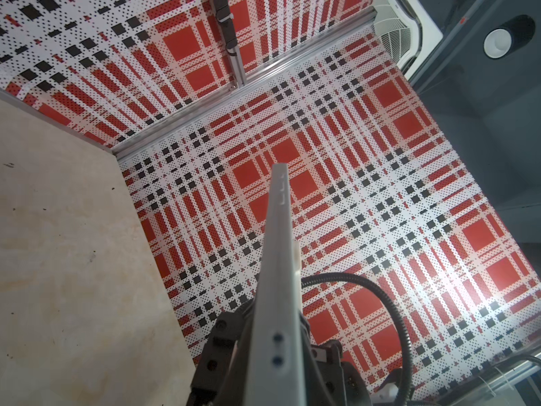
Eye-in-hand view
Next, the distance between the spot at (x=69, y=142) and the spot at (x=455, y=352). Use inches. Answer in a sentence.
A straight line from the spot at (x=69, y=142) to the spot at (x=455, y=352) would be 43.2 inches long.
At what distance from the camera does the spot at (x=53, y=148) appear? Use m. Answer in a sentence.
The distance from the camera to the spot at (x=53, y=148) is 0.477 metres.
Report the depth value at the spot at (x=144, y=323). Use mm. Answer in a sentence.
The depth of the spot at (x=144, y=323) is 489 millimetres.
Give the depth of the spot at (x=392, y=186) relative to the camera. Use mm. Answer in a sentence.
The distance between the lens and the spot at (x=392, y=186) is 687 millimetres.
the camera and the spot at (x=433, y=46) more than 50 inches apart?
Yes
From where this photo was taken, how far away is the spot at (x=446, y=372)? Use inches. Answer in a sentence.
From where the picture was taken, the spot at (x=446, y=372) is about 24.2 inches away.
